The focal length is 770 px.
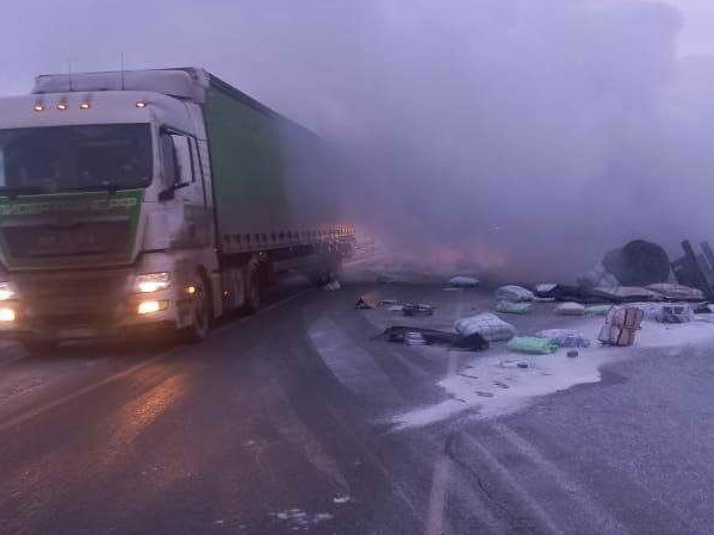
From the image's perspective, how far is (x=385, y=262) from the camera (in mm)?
25493

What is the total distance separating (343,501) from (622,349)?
228 inches

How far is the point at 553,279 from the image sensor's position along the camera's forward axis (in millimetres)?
18352

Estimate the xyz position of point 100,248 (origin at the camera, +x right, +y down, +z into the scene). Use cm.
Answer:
(-297, -21, 953)

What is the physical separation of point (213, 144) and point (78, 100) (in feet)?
8.05

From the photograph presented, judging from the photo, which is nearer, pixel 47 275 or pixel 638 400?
pixel 638 400

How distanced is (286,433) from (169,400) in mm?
1819

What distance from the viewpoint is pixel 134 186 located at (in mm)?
9673

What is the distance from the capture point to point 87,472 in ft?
17.4

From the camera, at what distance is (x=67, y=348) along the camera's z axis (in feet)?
36.7

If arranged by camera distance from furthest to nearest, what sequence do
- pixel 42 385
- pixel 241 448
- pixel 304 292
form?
pixel 304 292
pixel 42 385
pixel 241 448

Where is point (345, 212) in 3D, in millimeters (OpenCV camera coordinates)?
(-283, -1537, 22078)

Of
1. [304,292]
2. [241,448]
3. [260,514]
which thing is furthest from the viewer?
[304,292]

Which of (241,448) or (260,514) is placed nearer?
(260,514)

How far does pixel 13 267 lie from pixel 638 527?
8117 mm

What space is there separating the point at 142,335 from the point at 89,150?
8.21ft

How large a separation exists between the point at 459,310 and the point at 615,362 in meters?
5.34

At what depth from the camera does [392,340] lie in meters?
10.4

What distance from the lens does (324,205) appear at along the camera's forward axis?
1995cm

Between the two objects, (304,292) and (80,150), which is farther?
(304,292)

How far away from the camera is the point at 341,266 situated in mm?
22642

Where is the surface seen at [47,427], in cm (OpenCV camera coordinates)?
(-249, 131, 662)

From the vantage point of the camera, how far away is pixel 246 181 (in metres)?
13.6
